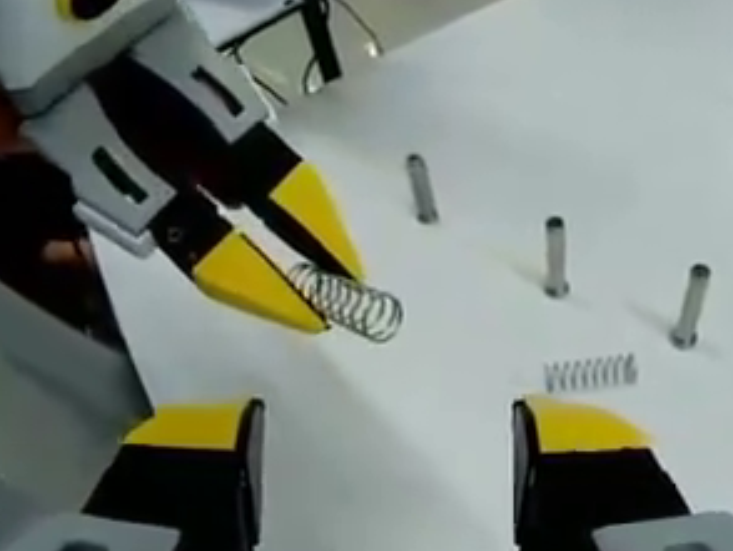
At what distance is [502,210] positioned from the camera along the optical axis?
40.2 centimetres

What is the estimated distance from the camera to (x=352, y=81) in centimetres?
66.8

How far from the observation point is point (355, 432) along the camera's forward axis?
11.62 inches

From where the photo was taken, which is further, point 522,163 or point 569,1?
point 569,1

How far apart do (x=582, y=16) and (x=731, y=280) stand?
54.7 cm

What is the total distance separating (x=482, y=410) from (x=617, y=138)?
293 mm

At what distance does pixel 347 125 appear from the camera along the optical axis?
1.872 ft

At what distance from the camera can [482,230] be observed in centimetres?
39.1

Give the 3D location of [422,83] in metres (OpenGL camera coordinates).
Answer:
(0.069, 0.233, -0.609)

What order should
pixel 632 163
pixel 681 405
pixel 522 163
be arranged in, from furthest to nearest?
pixel 522 163
pixel 632 163
pixel 681 405

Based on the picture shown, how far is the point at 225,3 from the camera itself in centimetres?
59.0

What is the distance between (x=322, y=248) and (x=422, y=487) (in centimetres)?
15.0

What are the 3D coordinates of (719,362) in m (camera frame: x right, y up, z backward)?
(0.200, -0.060, -0.253)

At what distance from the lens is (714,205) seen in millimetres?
336

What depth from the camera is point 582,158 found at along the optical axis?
421mm

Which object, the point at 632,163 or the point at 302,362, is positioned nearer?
the point at 302,362

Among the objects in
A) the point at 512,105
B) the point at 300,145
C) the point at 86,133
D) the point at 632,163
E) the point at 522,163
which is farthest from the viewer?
the point at 300,145

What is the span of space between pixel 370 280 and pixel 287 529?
0.623ft

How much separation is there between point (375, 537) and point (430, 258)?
207 millimetres

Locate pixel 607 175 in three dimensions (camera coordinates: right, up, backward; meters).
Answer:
(0.198, 0.076, -0.396)

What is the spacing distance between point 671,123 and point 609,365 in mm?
280

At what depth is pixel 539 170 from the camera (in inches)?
16.72

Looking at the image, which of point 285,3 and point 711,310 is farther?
point 285,3
